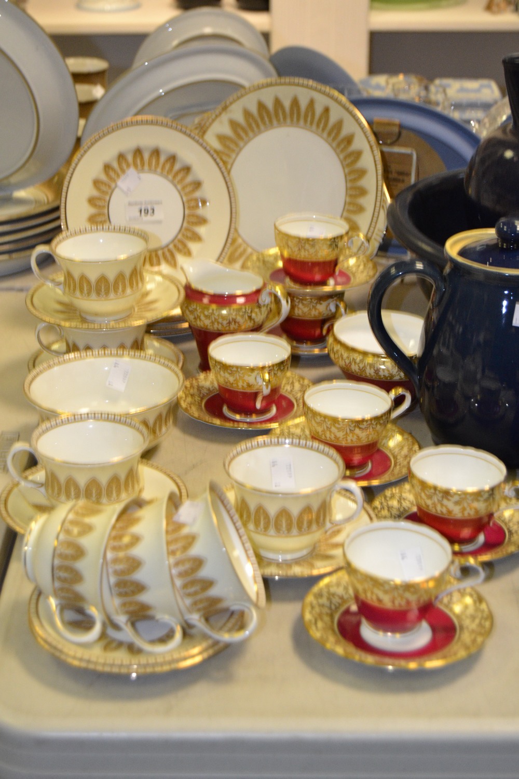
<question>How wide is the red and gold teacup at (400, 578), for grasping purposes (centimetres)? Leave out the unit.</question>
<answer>8.0</answer>
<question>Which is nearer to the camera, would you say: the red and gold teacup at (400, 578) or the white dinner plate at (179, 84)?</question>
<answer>red and gold teacup</answer>
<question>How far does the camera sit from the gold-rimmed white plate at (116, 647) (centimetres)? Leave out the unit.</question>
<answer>81.1</answer>
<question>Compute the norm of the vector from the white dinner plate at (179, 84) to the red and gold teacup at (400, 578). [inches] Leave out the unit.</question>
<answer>27.8</answer>
